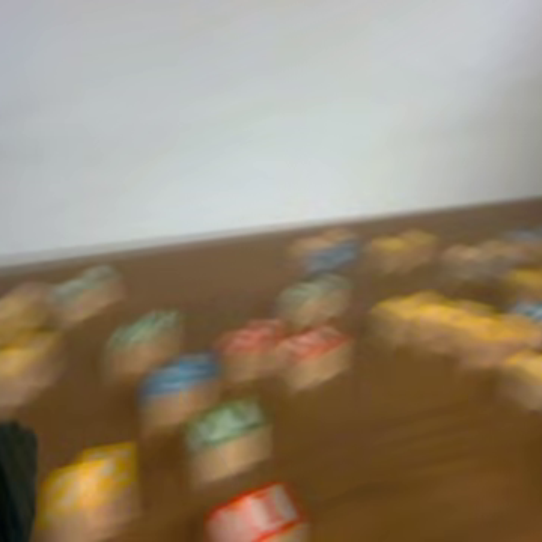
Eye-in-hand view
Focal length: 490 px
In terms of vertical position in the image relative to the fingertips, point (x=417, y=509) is further down.
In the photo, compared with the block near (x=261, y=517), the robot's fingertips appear higher.
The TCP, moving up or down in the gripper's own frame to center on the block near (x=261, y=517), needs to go 18.6 centimetres down.
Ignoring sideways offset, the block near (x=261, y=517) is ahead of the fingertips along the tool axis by 12.5 centimetres.
